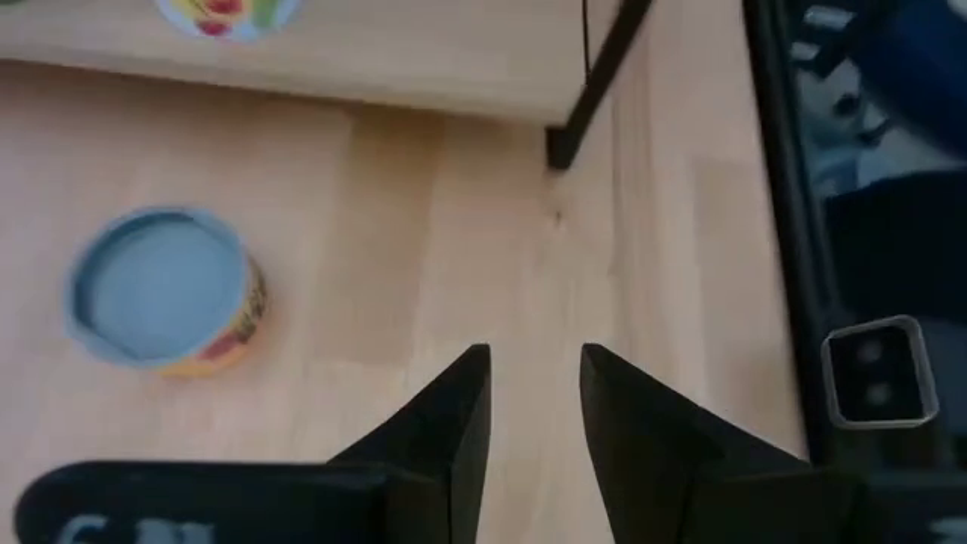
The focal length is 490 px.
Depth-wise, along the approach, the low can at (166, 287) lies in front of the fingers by 8.2 centimetres.
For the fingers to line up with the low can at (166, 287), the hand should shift 13.7 centimetres left.
